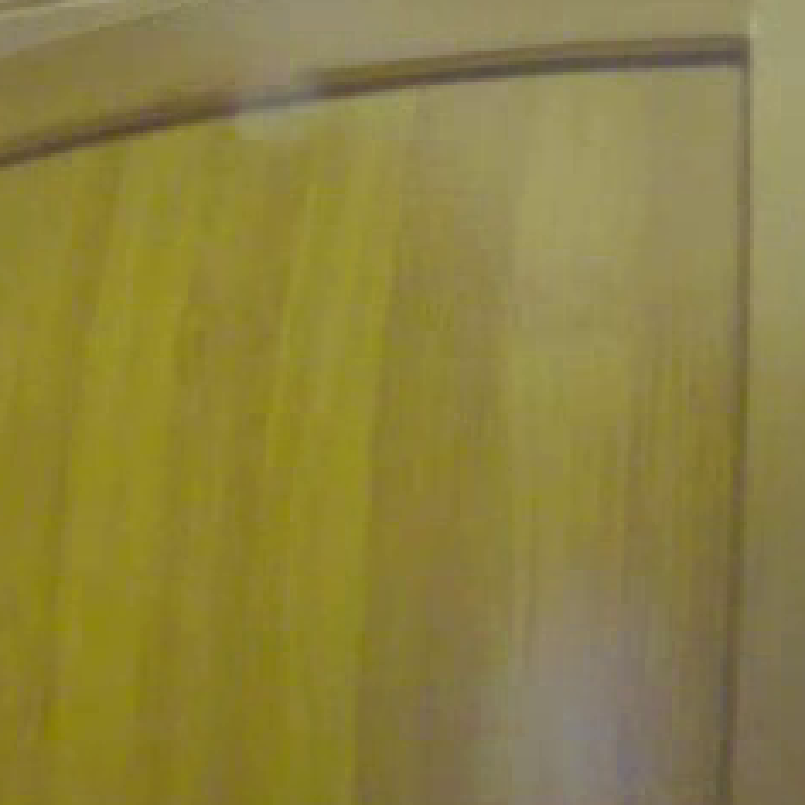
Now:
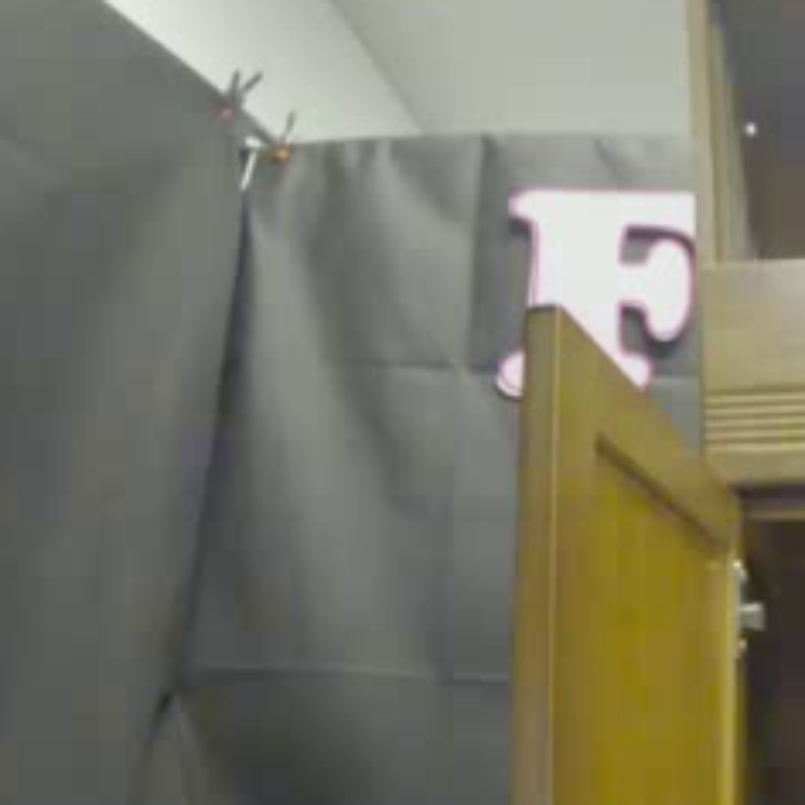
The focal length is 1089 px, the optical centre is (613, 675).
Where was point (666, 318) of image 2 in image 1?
hidden
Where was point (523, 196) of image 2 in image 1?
out of view
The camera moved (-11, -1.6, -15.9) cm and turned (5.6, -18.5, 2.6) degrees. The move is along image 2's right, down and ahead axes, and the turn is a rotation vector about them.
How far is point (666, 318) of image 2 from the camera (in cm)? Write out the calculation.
Match in image 1: hidden, so can't triangulate
Depth by eye: about 65.1 cm
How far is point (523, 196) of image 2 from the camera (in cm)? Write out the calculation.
Match in image 1: out of view, so can't triangulate
Depth by eye: about 66.4 cm
